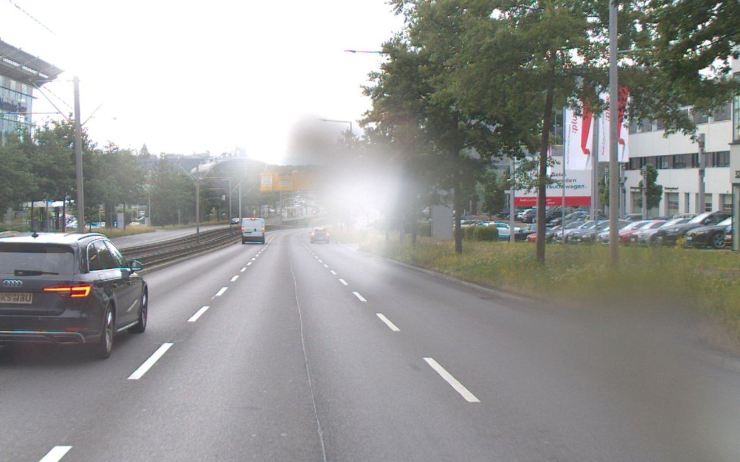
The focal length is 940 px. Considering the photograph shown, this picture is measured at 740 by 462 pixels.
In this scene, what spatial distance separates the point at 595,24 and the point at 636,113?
2.53 meters

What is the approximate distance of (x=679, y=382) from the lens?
9.66 m

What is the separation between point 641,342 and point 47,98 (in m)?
29.8

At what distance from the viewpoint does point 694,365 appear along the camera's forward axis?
11.1m

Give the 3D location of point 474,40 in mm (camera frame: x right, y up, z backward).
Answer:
(2433, 4251, -22173)

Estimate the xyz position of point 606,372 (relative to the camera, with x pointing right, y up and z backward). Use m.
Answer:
(2.55, -1.46, -10.32)

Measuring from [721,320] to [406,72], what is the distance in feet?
78.9

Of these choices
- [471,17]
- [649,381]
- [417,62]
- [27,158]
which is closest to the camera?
[649,381]

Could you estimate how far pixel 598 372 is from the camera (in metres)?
10.5

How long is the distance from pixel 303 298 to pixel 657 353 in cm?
998

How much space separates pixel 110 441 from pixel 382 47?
98.3 feet

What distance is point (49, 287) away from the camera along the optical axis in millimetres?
9226

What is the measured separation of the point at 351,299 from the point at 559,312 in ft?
15.7

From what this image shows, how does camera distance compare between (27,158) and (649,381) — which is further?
(27,158)

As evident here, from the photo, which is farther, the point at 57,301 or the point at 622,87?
the point at 622,87

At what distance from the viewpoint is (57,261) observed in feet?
30.3

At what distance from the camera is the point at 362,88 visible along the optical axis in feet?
120

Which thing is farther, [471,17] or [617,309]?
[471,17]

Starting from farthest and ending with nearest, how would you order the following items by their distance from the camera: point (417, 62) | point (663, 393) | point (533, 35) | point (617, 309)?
point (417, 62) → point (533, 35) → point (617, 309) → point (663, 393)

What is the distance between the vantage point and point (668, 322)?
1368 centimetres

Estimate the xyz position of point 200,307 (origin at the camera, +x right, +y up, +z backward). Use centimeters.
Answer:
(-331, -142, -1816)

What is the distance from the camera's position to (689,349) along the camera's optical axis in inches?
474

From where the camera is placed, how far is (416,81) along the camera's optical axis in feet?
116
